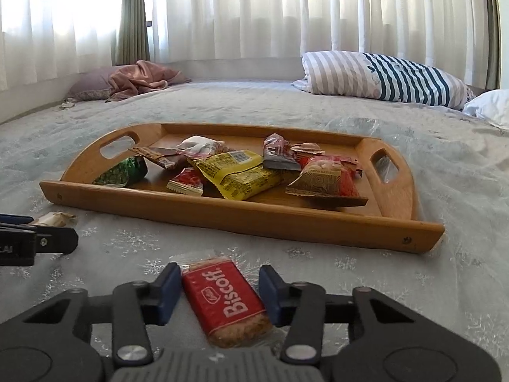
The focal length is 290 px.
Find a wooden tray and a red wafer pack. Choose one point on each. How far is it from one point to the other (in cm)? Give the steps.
Wooden tray: pixel (386, 223), depth ≈ 18.0 cm
Red wafer pack: pixel (228, 309), depth ≈ 12.4 cm
Difference across the image ≈ 11.9 cm
Depth difference = 18.0 − 12.4 = 5.6 cm
Total distance = √(difference across the image² + depth difference²) = √(11.9² + 5.6²) = 13.2 cm
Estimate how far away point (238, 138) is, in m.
0.43
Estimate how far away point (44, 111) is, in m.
1.05
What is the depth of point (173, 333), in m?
0.13
